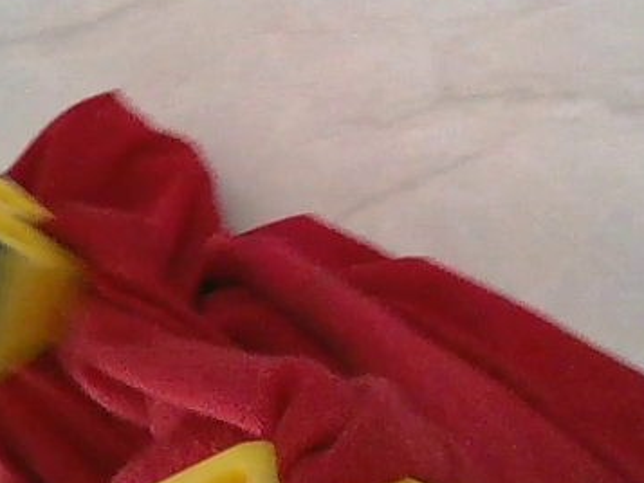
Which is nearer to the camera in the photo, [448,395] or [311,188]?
[448,395]

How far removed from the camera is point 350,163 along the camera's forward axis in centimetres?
29.7

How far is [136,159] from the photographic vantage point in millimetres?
267

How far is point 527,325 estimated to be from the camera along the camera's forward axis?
23.6 cm

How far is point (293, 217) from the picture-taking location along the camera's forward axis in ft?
0.939

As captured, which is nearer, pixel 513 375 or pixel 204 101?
pixel 513 375

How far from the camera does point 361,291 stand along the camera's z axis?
9.92 inches

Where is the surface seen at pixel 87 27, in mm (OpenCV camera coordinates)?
(-129, -117, 377)

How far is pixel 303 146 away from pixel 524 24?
0.106 m

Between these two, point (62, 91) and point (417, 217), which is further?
point (62, 91)

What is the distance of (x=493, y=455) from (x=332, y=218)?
120 millimetres

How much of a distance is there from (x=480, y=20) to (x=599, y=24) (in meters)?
0.048

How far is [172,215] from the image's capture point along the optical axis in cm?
24.9

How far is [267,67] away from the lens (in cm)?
33.0

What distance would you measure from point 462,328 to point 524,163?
7.6 cm

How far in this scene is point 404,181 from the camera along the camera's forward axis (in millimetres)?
287

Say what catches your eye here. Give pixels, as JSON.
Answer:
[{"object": "red t-shirt", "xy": [358, 404]}]

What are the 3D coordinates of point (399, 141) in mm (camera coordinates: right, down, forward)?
(32, -42, 295)
